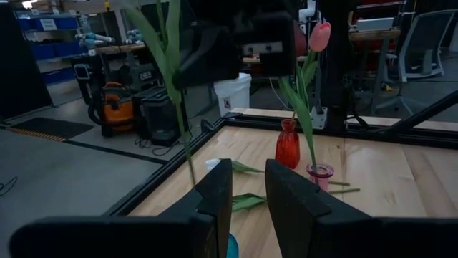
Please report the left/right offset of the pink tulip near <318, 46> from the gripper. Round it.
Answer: 14cm right
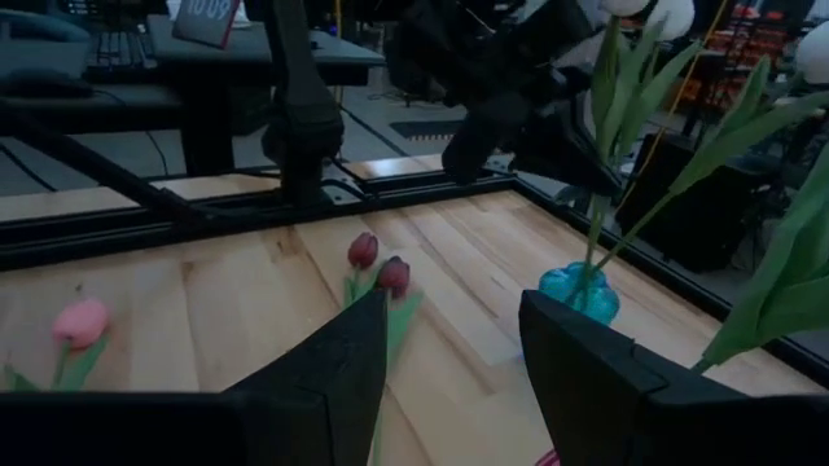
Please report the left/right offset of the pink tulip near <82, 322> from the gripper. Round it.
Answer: 29cm left
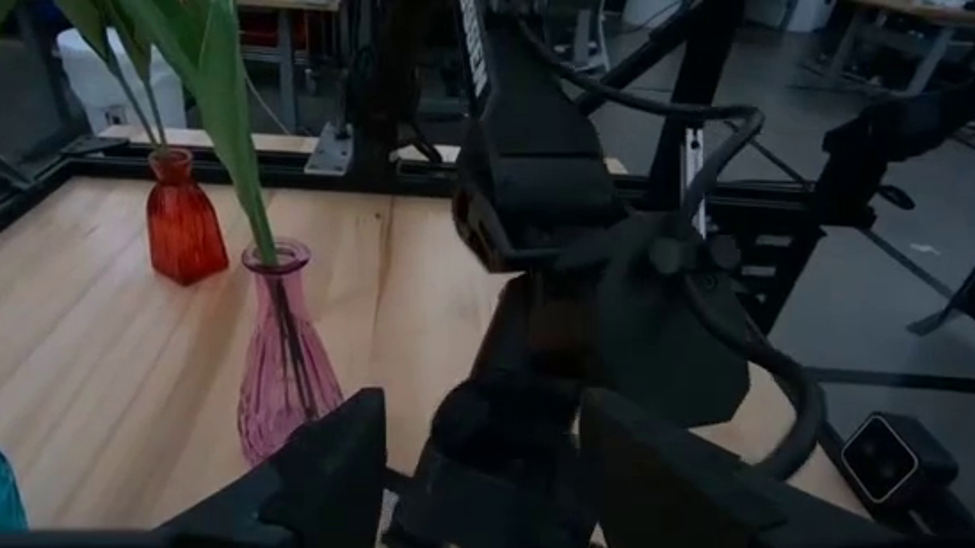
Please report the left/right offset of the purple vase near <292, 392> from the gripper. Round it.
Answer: 10cm left
